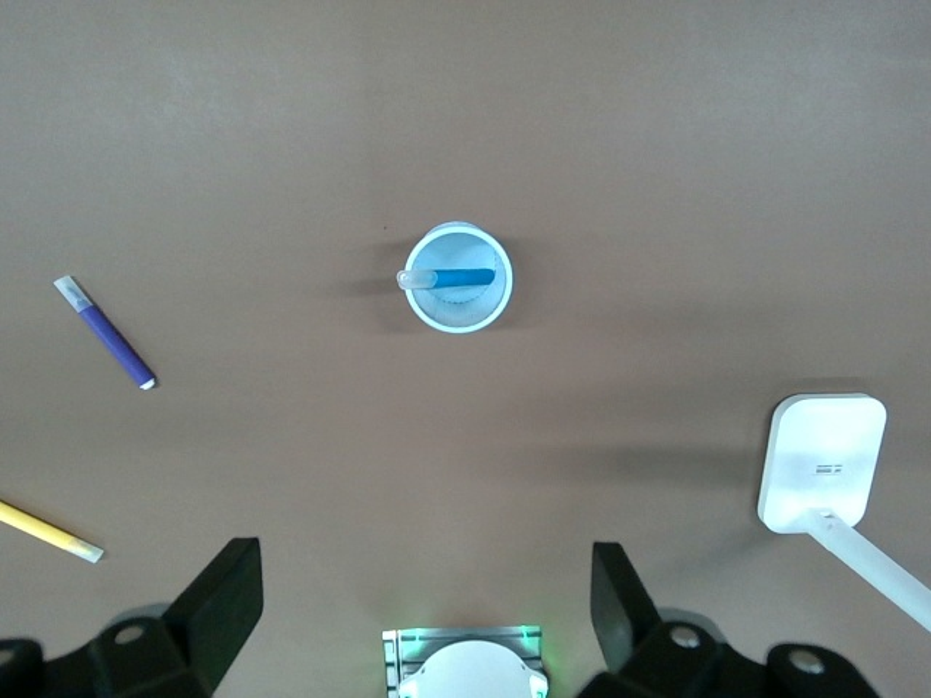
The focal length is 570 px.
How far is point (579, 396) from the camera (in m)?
0.607
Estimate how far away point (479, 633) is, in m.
0.702
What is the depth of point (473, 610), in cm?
68.5
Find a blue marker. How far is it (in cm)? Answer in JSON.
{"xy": [66, 284], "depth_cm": 54.9}
